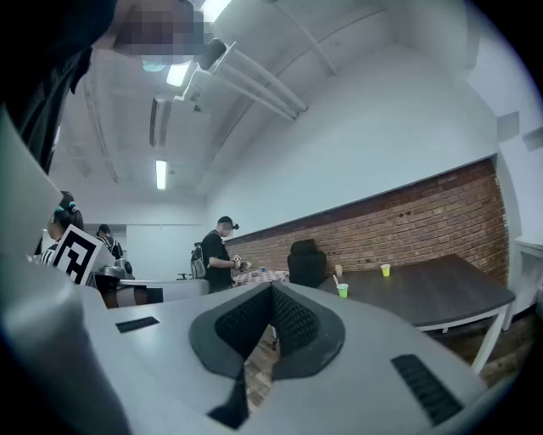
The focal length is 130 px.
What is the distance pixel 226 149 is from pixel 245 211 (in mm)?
1277

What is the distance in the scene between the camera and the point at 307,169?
1.35m

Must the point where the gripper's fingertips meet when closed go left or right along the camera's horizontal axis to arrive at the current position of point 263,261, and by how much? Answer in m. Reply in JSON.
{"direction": "left", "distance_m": 0.123}

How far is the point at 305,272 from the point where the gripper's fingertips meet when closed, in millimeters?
1390

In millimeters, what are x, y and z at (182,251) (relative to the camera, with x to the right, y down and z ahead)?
(-2572, 951, 3254)

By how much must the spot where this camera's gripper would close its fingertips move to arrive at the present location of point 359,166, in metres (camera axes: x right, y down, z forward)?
(0.791, -0.519, 0.861)

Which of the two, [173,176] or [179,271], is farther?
[179,271]

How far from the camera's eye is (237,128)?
71.78 inches

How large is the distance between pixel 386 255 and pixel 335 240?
0.52 m

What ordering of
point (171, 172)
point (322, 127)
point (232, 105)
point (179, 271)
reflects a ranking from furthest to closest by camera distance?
point (179, 271) → point (171, 172) → point (232, 105) → point (322, 127)

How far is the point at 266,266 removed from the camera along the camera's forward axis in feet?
6.65

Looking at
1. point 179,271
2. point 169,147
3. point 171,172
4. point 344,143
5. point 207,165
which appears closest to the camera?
point 344,143

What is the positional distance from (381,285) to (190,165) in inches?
139.83

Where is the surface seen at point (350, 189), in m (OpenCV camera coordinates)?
(0.716, -0.256, 1.035)

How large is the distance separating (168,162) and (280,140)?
2304 mm

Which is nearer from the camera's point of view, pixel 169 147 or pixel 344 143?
pixel 344 143

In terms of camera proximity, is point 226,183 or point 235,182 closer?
point 235,182

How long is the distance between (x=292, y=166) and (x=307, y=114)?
0.71 metres

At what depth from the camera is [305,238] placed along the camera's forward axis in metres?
1.52

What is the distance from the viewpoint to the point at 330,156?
3.801ft

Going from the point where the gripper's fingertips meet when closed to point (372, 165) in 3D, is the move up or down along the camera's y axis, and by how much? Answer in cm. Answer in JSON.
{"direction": "up", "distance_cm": 50.7}

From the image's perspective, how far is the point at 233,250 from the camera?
2.84 m

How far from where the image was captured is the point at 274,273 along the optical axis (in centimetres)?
174.2

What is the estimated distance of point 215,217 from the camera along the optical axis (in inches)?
129.73

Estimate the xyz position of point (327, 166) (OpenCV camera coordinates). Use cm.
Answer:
(57.3, -52.9, 118.5)

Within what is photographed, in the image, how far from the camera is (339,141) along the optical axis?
107.7 centimetres

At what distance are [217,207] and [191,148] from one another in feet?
5.12
